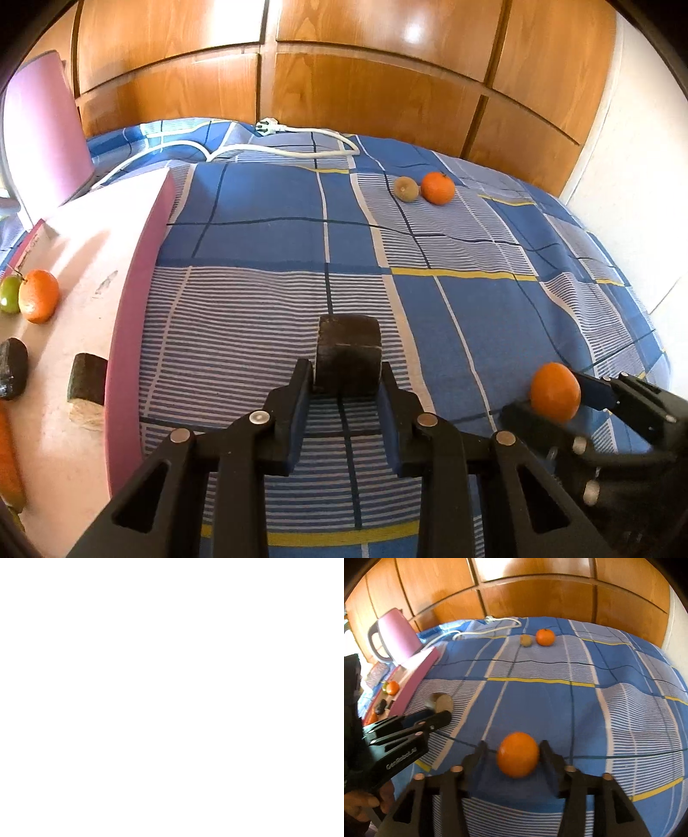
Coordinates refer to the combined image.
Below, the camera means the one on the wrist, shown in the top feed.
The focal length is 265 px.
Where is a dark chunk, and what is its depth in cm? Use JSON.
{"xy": [348, 353], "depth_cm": 10.3}
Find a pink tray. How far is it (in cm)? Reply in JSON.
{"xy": [142, 275], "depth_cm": 11.9}
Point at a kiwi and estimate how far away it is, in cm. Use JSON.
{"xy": [406, 189], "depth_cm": 24.4}
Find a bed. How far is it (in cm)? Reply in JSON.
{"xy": [473, 309], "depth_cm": 16.8}
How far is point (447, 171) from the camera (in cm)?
33.1
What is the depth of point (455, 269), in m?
0.194
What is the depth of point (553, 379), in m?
0.106
